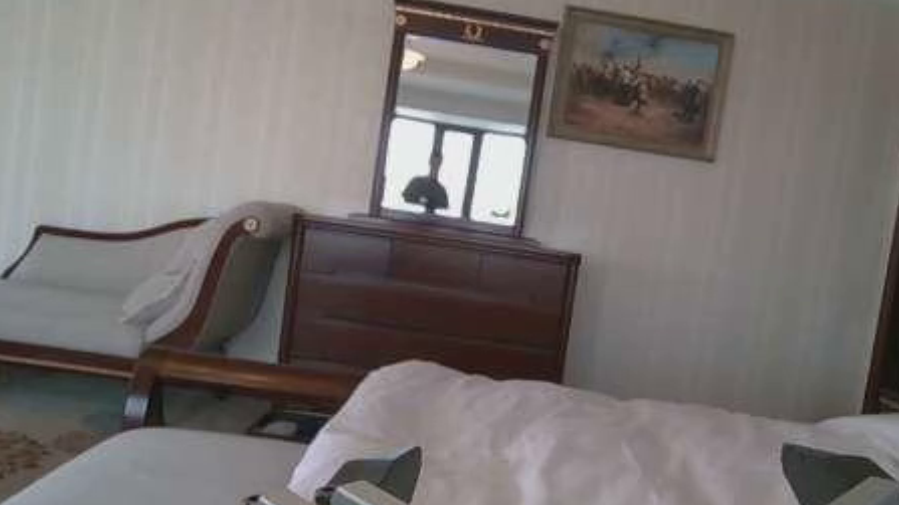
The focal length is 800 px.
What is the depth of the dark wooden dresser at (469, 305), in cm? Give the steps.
Physical size ≈ 113.9 cm
Edges: (288, 287), (570, 316)
Apparent size = sqrt((570 - 288)^2 + (316 - 287)^2) = 283 px
Distance = focal length * physical size / apparent size = 800 * 113.9 / 283 = 322.0 cm
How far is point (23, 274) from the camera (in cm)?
340.2
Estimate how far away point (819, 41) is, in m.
3.81
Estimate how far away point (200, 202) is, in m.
3.58
